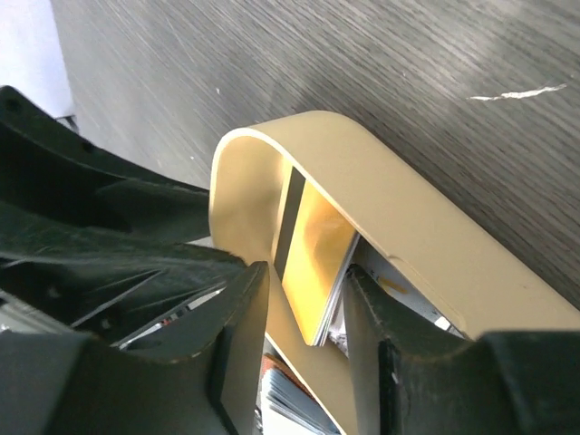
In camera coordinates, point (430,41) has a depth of 11.6 cm.
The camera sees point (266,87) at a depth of 18.5 cm.
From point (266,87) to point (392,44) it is 7.4 cm.
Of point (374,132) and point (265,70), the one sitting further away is point (265,70).
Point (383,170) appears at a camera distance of 12.4 cm.
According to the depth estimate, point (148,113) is 31.6 cm from the camera.
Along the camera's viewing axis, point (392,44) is 12.6 cm out.
